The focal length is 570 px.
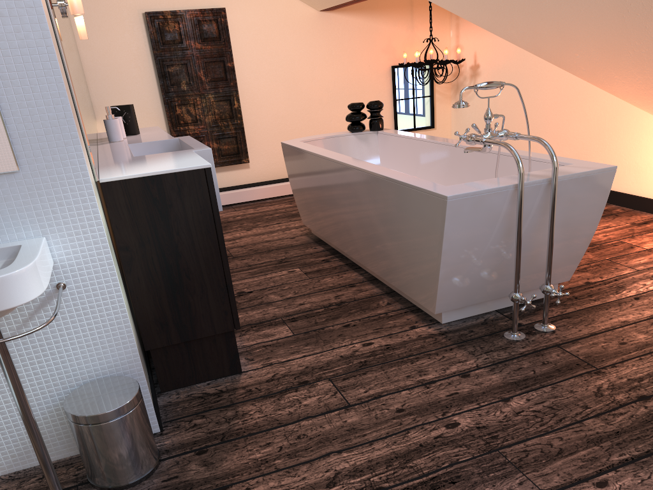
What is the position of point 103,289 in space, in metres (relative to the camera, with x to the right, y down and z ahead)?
(-0.67, 0.07, 1.71)

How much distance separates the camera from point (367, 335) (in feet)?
8.22

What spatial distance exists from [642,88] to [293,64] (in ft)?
10.2

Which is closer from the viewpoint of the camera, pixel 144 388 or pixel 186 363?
pixel 144 388

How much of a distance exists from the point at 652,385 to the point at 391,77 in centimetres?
421

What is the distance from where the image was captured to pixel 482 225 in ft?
7.17

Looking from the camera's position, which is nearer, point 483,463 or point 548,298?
point 483,463

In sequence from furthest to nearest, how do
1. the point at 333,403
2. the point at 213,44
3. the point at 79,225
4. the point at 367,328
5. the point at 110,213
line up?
1. the point at 213,44
2. the point at 367,328
3. the point at 333,403
4. the point at 110,213
5. the point at 79,225

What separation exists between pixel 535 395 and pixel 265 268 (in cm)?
189

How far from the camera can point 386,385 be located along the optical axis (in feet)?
6.95

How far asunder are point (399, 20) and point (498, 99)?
122 cm

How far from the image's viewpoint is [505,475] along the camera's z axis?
1.64 metres

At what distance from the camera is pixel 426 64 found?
5.16 meters

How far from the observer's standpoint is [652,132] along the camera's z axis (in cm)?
373

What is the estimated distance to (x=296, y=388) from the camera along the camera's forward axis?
2.15 metres

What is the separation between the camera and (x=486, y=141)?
2.24 metres

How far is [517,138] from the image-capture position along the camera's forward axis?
7.56 ft

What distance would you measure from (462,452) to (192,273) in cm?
110

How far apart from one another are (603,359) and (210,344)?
151cm

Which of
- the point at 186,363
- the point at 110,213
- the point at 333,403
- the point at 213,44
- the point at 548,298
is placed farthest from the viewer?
the point at 213,44

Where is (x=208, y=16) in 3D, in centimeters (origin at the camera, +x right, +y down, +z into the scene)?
(-98, -209, 470)

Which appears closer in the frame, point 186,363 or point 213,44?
point 186,363

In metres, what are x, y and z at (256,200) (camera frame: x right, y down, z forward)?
(-0.65, -0.63, 5.23)
